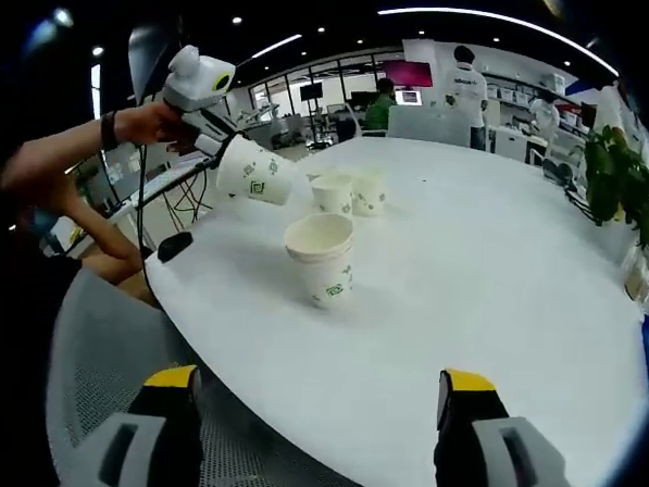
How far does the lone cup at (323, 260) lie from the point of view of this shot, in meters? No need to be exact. 0.21 m
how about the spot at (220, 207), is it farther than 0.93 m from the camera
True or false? False
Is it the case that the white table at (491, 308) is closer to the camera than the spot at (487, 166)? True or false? True
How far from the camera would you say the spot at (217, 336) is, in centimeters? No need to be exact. 26 cm
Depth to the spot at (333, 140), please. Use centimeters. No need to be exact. 436 cm
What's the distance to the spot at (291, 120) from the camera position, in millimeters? 4391 mm
